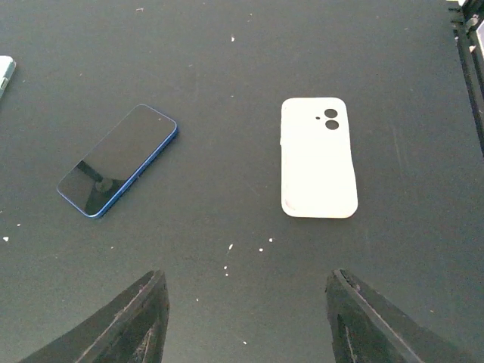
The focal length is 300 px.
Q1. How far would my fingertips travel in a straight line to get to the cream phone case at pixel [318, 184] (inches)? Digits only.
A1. 9.2

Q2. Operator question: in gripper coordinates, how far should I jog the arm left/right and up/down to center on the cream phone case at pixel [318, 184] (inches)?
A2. right: 3.1, then down: 2.6

